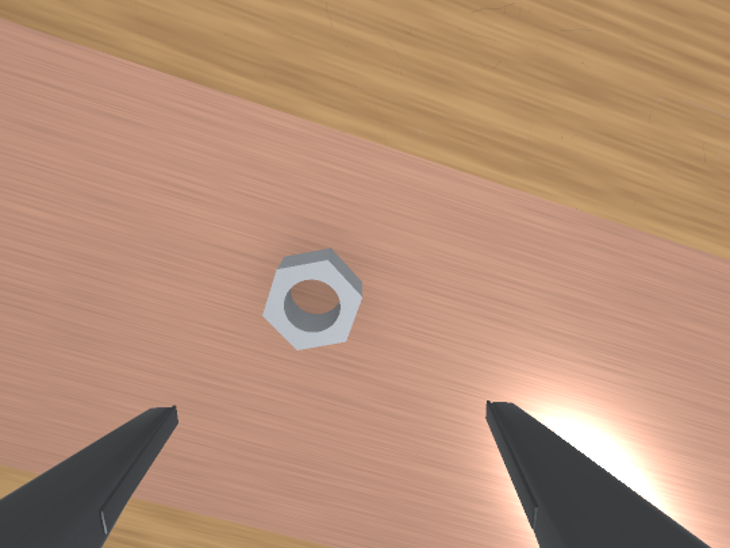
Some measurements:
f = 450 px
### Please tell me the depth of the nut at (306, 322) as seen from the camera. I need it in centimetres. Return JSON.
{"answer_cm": 20.9}

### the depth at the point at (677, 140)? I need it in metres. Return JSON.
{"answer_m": 0.197}

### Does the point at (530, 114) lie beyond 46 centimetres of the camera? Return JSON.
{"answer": false}

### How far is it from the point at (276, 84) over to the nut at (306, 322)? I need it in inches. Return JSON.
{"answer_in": 4.1}

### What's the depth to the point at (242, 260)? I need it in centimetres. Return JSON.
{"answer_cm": 21.2}

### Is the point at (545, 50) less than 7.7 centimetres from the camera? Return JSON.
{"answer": false}

